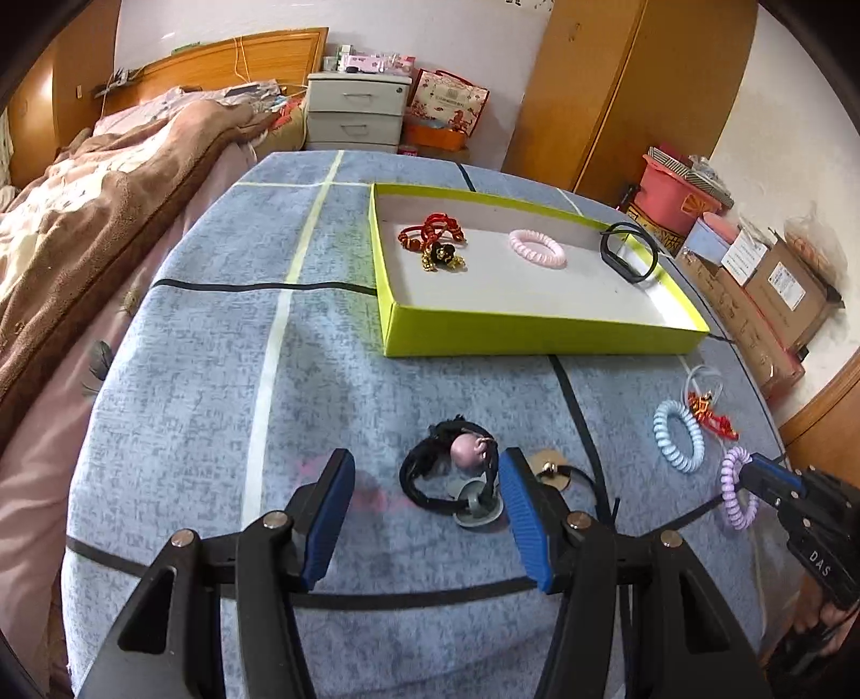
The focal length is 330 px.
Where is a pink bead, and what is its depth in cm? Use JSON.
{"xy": [467, 450], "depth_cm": 13.2}
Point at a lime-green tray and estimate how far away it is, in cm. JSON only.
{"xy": [607, 309], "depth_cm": 23.5}
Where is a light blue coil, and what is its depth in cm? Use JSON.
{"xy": [667, 408], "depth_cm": 17.6}
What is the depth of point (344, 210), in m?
0.248
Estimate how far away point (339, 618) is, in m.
0.088
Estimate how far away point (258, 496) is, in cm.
10.9
